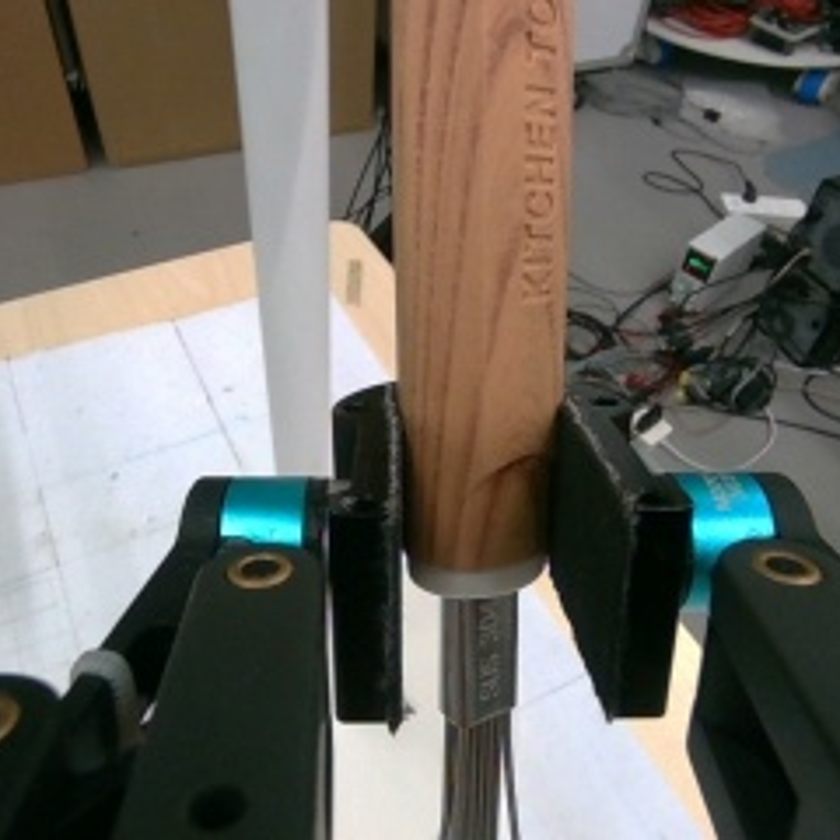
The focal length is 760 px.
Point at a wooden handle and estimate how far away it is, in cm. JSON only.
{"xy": [481, 61], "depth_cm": 8.9}
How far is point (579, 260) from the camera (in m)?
1.815
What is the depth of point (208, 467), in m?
0.516
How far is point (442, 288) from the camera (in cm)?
9.6
